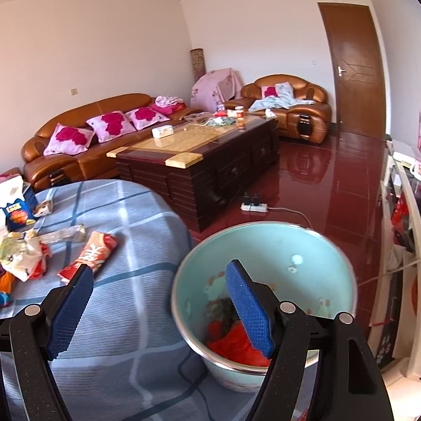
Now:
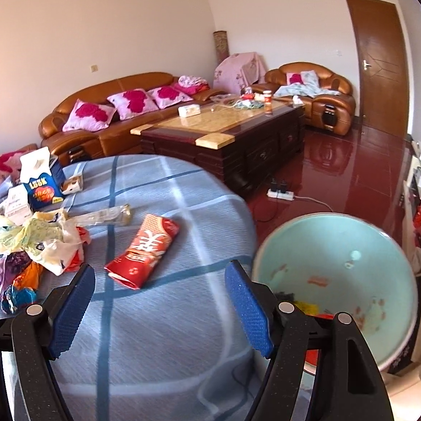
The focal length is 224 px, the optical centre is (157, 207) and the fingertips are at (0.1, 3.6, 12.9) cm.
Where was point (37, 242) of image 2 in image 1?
[9, 255]
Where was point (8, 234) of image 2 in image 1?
out of view
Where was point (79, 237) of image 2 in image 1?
[41, 251]
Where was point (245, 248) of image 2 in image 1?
[168, 256]
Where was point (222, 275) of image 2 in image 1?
[146, 278]
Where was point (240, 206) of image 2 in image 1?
[174, 221]
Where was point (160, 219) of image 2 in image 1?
[102, 235]
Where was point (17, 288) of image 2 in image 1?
out of view
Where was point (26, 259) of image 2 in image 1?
[1, 270]
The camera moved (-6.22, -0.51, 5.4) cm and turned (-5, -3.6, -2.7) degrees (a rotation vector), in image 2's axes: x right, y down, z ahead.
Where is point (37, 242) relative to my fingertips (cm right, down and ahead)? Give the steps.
In image 1: (9, 255)
Lens distortion: too large to triangulate
Estimated depth ≈ 23.8 cm
Right of the camera ≈ -14.3 cm
Down from the camera ≈ 4.1 cm
From the fingertips = (right, down, depth) − fingertips = (-14.3, 4.1, 23.8) − (0.1, 3.6, 12.9) = (-14.4, 0.5, 10.9) cm
Between the fingers? no
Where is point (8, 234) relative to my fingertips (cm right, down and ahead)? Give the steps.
In image 1: out of view, so can't triangulate
Estimated depth ≈ 23.0 cm
Right of the camera ≈ -18.4 cm
Down from the camera ≈ 3.3 cm
From the fingertips = (right, down, depth) − fingertips = (-18.4, 3.3, 23.0) − (0.1, 3.6, 12.9) = (-18.5, -0.3, 10.1) cm
Between the fingers? no
